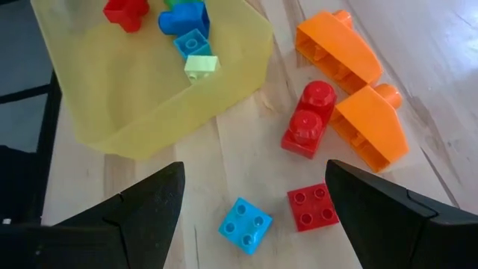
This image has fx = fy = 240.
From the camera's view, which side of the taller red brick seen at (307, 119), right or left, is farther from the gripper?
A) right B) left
A

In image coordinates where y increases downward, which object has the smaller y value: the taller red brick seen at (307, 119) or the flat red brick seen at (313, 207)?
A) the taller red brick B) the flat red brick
A

